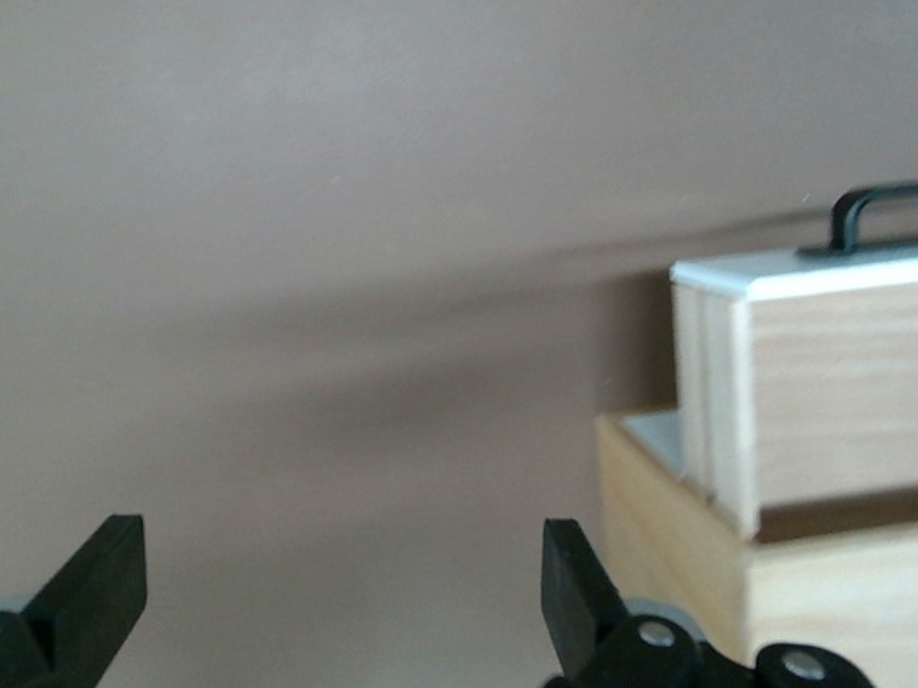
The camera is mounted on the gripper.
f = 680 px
<question>TCP to the handle, side/vertical/depth components? Measure in mm. Tell me briefly.</question>
<answer>It's 260 mm to the right, 82 mm up and 207 mm forward.</answer>
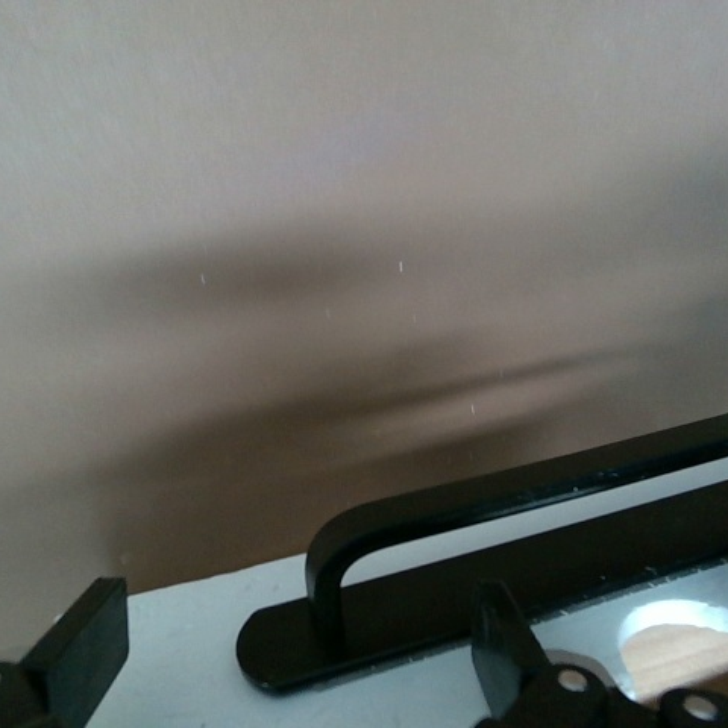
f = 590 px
<question>TCP to the handle, side/vertical/depth components? Measure in mm. Tell me briefly.</question>
<answer>It's 21 mm to the right, 12 mm up and 19 mm forward.</answer>
